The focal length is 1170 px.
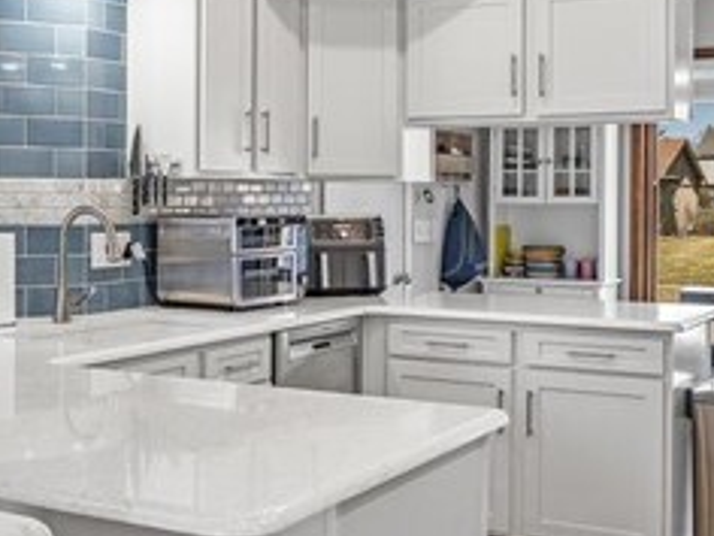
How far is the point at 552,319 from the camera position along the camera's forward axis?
4235 millimetres

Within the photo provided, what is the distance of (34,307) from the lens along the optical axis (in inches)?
161

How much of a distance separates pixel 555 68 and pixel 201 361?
6.65ft

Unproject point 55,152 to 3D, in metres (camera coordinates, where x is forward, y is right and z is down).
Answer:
(4.09, -1.07, -0.41)

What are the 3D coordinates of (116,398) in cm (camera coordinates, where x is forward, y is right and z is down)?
(245, -50, 27)

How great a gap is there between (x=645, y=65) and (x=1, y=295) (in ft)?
8.58

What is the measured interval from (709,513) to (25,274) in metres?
2.48

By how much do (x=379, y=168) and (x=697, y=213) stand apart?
245 cm

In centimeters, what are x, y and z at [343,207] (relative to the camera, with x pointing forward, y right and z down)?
(531, -7, -28)

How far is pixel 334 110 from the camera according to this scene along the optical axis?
4.95 meters

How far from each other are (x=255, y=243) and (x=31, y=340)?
1.07m

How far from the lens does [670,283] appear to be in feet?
22.1

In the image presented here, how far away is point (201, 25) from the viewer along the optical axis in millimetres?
4244

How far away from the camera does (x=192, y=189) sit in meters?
4.32

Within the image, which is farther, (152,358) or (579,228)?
(579,228)

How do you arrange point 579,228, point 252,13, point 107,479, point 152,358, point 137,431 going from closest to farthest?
point 107,479, point 137,431, point 152,358, point 252,13, point 579,228

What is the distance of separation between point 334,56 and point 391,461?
10.8 feet

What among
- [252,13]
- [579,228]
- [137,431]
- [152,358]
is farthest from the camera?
[579,228]

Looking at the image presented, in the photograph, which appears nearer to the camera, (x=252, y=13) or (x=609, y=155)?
(x=252, y=13)

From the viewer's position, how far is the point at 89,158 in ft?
13.8

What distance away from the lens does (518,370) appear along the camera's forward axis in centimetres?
434

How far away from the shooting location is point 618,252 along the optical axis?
6.41m

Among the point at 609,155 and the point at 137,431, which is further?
the point at 609,155
